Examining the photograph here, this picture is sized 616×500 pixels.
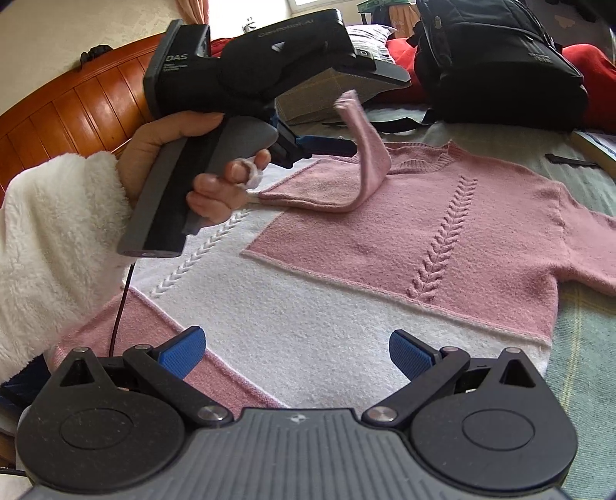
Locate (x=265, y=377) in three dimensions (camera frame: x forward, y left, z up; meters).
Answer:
(0.179, 0.022, -0.076)

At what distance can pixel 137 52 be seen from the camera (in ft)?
3.241

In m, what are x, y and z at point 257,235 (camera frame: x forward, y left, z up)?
(0.298, 0.042, 0.029)

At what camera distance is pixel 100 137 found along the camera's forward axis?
97.5cm

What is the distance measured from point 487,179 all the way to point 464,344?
220mm

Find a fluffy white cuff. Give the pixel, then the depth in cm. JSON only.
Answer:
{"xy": [58, 239], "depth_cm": 14.1}

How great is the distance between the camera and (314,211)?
30.4cm

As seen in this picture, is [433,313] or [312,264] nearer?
[433,313]

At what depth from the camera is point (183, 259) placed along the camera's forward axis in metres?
0.307

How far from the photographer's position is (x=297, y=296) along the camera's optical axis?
8.83 inches

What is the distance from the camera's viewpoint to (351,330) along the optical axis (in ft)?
0.617

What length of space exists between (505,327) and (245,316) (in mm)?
193

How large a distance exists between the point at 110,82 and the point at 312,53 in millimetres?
1403

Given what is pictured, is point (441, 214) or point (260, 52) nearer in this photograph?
point (260, 52)

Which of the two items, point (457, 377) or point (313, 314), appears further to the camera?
point (313, 314)

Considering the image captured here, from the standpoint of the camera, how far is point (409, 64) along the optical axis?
23.11 inches

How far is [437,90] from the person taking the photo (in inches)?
15.38

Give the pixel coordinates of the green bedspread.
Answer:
(581, 346)

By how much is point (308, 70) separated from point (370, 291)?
0.159 metres
